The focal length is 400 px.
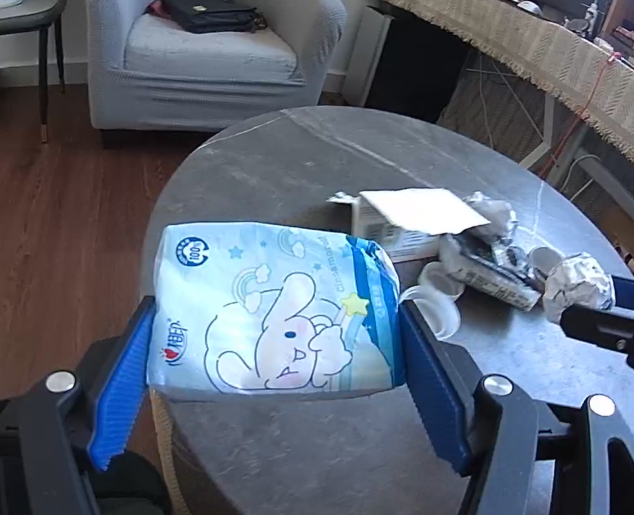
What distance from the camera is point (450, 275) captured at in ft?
0.830

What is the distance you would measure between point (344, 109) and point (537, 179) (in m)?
0.265

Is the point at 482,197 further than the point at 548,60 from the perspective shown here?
No

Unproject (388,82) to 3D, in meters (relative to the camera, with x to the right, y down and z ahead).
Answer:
(0.315, -0.724, 1.534)

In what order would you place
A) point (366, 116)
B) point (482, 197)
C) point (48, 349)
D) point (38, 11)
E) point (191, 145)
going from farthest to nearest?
point (191, 145)
point (38, 11)
point (48, 349)
point (366, 116)
point (482, 197)

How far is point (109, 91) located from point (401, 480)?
107.0 cm

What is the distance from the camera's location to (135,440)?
1.890ft

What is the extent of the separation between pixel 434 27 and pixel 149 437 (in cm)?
169.1

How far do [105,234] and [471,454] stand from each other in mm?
959

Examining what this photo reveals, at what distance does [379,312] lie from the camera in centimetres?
11.7

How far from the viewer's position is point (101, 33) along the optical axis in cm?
74.3

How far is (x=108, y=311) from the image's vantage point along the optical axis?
0.727 m

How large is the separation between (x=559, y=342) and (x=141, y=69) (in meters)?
1.031

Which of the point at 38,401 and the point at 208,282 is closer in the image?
the point at 38,401

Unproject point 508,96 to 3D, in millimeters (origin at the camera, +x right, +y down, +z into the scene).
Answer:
(825, -639, 1429)

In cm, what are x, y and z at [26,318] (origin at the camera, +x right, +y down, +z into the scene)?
(-58.2, 14.9, 64.4)

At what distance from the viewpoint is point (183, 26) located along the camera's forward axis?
3.234 ft

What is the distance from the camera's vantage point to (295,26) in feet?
3.278

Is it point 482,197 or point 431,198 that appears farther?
point 482,197

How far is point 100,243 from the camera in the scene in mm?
834

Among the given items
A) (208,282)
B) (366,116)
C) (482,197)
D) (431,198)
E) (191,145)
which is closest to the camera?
(208,282)

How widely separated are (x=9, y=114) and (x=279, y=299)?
5.095 feet

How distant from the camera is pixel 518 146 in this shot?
1418 millimetres
